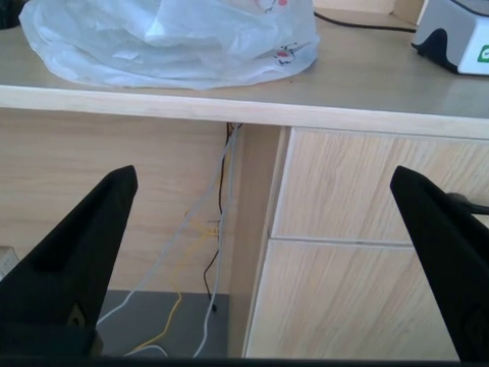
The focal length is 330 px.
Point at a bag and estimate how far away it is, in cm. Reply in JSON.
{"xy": [175, 44], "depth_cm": 24.2}
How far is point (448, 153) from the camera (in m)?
0.29
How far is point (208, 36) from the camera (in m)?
0.25
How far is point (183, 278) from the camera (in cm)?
117.2
